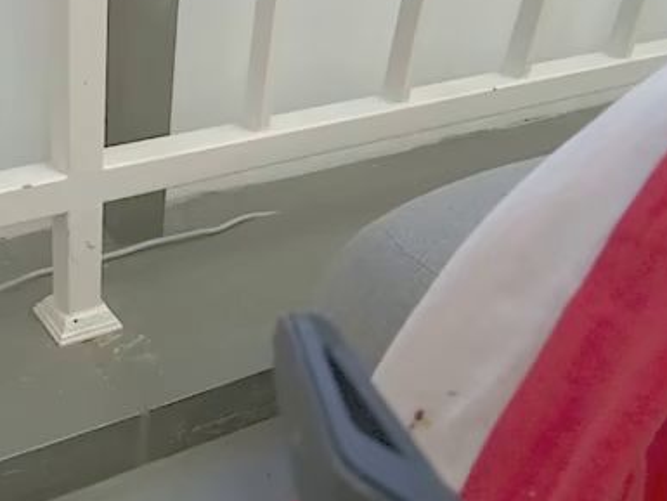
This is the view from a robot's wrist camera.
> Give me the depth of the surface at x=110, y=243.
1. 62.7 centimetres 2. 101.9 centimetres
2
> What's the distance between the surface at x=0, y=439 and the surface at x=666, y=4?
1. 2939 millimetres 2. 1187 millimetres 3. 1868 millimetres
2
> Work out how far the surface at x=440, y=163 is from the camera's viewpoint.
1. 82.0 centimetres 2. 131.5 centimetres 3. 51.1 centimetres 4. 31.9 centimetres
2
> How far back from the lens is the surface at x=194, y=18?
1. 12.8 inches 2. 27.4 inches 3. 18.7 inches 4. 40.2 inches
4
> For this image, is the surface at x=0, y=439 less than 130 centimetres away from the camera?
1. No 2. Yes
2
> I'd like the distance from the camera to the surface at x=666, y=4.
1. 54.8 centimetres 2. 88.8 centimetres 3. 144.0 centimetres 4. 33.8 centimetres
3
